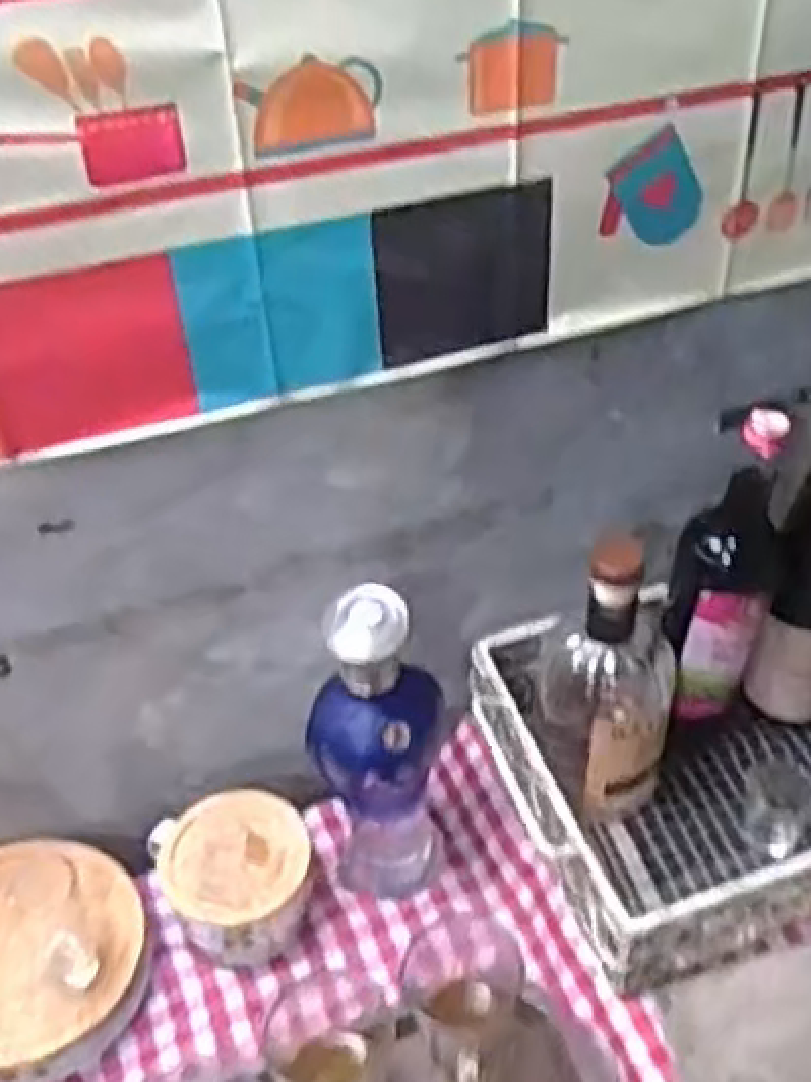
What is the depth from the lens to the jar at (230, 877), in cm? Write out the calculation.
Opposite edges: (232, 789), (230, 967)
Physical size parallel to the image plane ≈ 12.2 cm
Size in the image = √((232 − 230)² + (967 − 789)²) = 178 px
Focal length ≈ 1250 px
Depth = focal length × physical size ÷ size in the image = 1250 × 12.2 ÷ 178 = 85.7 cm
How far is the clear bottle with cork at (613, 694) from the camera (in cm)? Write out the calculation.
Opposite edges: (628, 532), (586, 818)
Physical size parallel to the image plane ≈ 19.5 cm
Size in the image = √((628 − 586)² + (818 − 532)²) = 289 px
Depth = focal length × physical size ÷ size in the image = 1250 × 19.5 ÷ 289 = 84.3 cm
